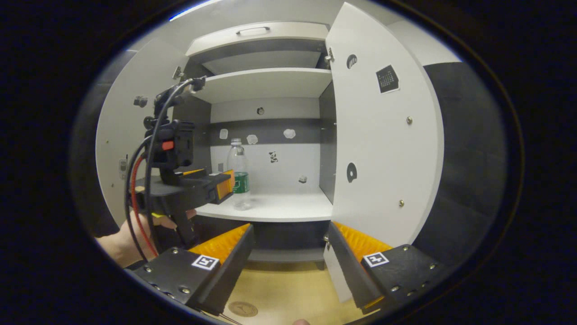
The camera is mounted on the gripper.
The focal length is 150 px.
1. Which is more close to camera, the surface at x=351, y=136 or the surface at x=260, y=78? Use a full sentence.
Of the surface at x=351, y=136 and the surface at x=260, y=78, the lower depth value goes to the surface at x=351, y=136.
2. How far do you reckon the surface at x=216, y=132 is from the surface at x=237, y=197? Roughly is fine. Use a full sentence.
The surface at x=216, y=132 and the surface at x=237, y=197 sit about 0.37 m from each other.
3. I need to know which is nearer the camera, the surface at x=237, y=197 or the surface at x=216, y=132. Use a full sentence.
Checking the surface at x=237, y=197 against the surface at x=216, y=132, the one with less depth is the surface at x=237, y=197.
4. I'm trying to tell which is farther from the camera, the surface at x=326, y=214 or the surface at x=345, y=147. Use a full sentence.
Between the surface at x=326, y=214 and the surface at x=345, y=147, the object deeper in the scene is the surface at x=326, y=214.
